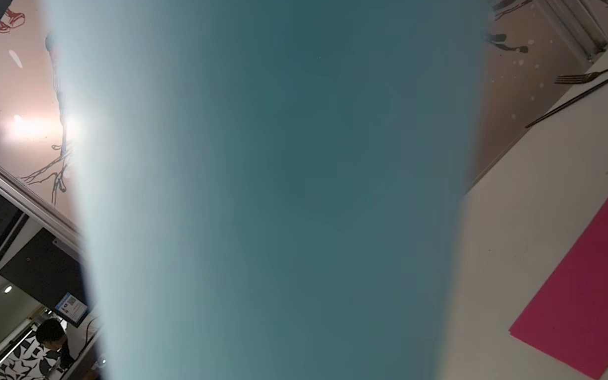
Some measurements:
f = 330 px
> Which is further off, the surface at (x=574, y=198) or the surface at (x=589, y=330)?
the surface at (x=574, y=198)
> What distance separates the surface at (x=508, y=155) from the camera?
731 mm
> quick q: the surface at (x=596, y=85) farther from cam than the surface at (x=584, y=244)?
yes
